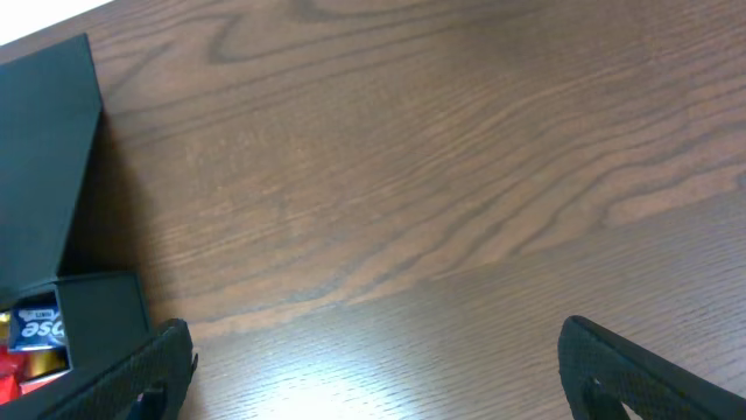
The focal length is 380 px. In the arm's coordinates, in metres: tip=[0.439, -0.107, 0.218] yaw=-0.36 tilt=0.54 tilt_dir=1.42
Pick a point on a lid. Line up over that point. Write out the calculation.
Lid: pixel (50, 98)
Going straight down, the gripper lands at: (404, 276)
Gap right in the image: about -0.351 m
Gap up in the image: about 0.171 m
Image right, in the arm's axes = (cos(yaw), sin(yaw)) = (cos(-0.36), sin(-0.36)) = (0.936, -0.352)
Image up, in the arm's axes = (-sin(yaw), cos(yaw)) = (0.352, 0.936)
Move = gap right * image right + gap up * image up = -0.351 * (0.936, -0.352) + 0.171 * (0.352, 0.936) = (-0.268, 0.284) m
Target = tip + move = (0.439, -0.107) + (-0.268, 0.284) = (0.171, 0.177) m
Distance to move = sqrt((-0.268)^2 + 0.284^2) = 0.390 m
Lined up to begin with (within 0.02 m)? 0.390 >= 0.02, so no
